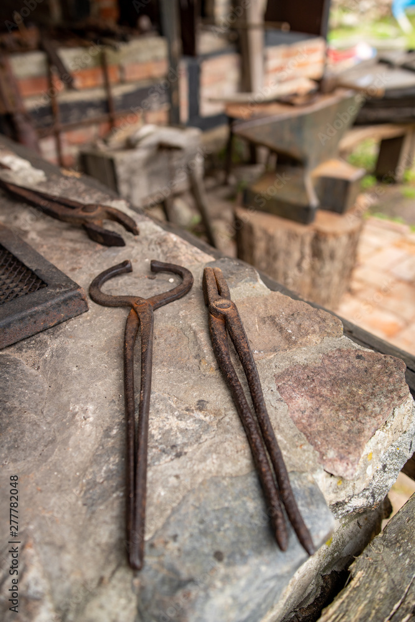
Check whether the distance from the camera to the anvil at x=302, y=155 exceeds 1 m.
yes

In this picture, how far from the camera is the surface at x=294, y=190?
1.67 m

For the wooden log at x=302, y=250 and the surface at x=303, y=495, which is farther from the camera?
the wooden log at x=302, y=250

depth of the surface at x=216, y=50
2.44 m

